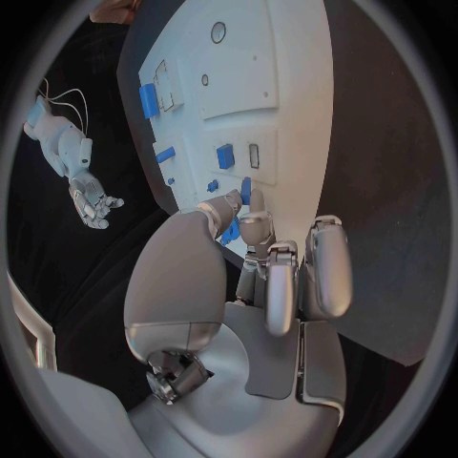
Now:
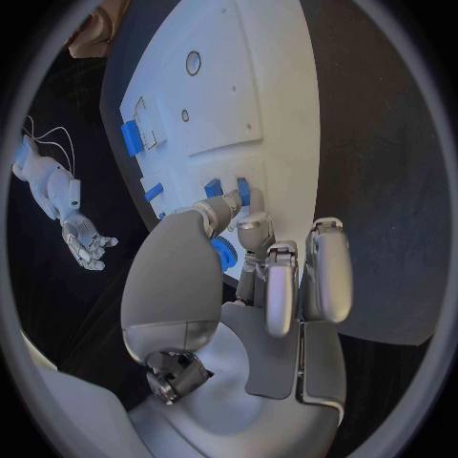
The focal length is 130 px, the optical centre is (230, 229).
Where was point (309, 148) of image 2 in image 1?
[321, 123]
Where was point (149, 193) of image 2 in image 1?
[160, 155]
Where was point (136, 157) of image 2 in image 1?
[151, 121]
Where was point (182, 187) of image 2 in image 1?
[194, 152]
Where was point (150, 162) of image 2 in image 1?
[164, 126]
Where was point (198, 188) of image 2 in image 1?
[210, 152]
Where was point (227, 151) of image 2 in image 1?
[242, 117]
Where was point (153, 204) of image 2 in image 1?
[162, 169]
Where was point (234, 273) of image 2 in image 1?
[236, 247]
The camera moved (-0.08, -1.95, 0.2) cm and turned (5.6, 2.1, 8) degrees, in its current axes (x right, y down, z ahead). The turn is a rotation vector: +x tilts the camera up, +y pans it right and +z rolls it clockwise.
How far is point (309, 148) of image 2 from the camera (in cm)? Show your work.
Match in image 1: (321, 123)
Lens distortion: too large to triangulate
Depth ≈ 8.6 cm
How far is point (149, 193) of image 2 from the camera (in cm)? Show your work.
Match in image 1: (160, 155)
Lens distortion: too large to triangulate
Depth ≈ 20.9 cm
